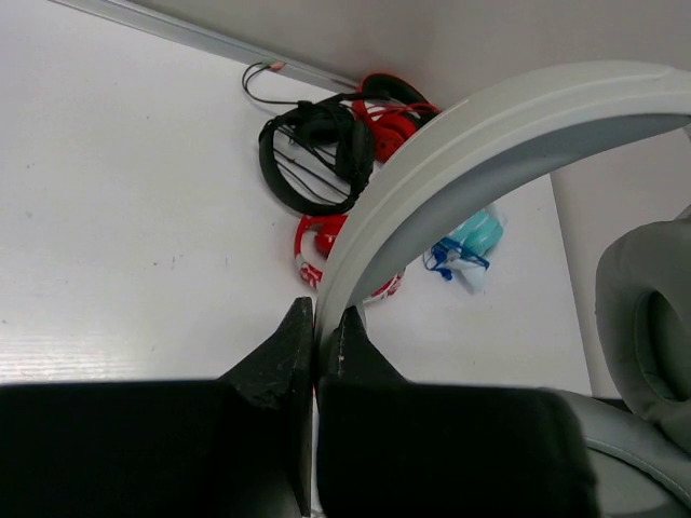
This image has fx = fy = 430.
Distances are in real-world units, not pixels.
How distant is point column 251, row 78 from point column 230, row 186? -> approx. 18.5 cm
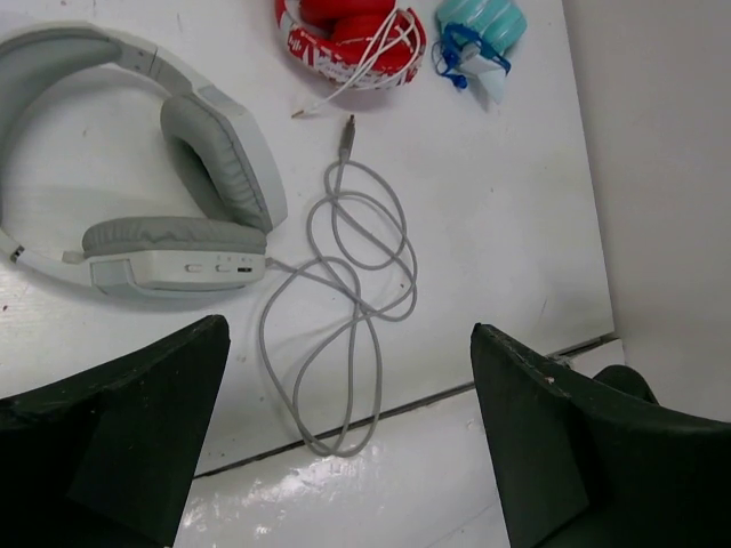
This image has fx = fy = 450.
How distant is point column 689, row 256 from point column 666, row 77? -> approx. 30.0 cm
